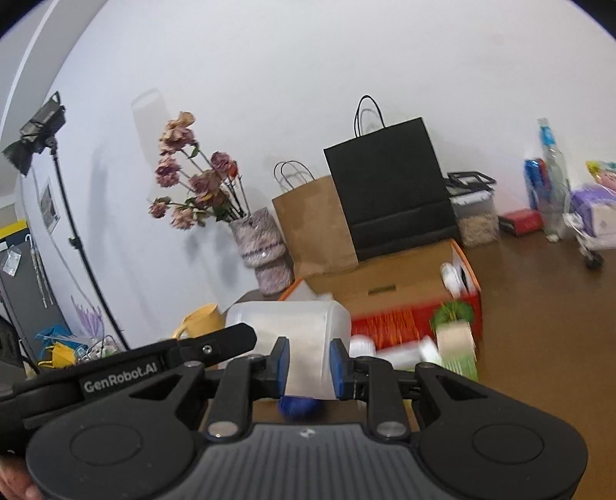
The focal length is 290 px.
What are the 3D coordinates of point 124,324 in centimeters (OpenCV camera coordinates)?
(-113.1, 28.5, 147.4)

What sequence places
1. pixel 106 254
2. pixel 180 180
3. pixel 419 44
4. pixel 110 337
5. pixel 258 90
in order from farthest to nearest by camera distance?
pixel 110 337 → pixel 106 254 → pixel 180 180 → pixel 258 90 → pixel 419 44

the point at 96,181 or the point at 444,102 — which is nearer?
the point at 444,102

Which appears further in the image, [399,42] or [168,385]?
[399,42]

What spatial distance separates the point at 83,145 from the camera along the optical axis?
107.2 cm

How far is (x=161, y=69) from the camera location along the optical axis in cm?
77.7

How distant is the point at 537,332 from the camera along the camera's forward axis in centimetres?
27.0

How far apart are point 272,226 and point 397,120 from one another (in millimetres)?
461

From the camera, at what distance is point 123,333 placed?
152.5cm

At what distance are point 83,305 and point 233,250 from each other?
1614 millimetres

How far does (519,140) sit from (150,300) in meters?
1.603

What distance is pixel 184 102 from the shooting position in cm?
80.9

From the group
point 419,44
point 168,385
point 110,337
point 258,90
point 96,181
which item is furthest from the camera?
point 110,337

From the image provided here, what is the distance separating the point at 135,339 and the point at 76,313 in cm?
88.6

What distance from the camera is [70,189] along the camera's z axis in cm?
124.1

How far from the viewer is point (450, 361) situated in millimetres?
268

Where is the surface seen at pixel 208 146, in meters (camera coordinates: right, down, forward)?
(-0.339, -0.440, 0.848)

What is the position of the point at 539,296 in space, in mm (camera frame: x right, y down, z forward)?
(346, 29, 327)

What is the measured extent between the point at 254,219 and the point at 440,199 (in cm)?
48.7

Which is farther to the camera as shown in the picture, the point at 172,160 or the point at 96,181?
the point at 96,181

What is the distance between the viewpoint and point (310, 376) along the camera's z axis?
0.146 metres

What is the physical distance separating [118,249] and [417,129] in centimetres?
140.5

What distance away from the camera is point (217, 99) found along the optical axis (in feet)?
2.527
